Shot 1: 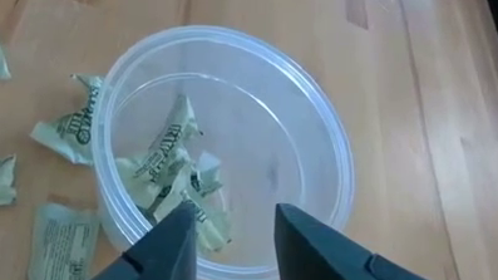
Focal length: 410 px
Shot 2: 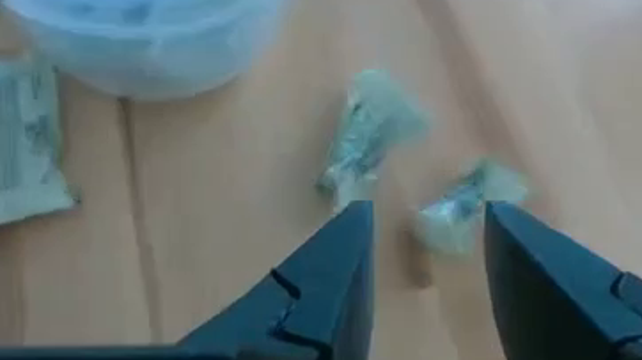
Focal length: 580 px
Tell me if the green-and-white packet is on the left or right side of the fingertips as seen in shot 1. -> left
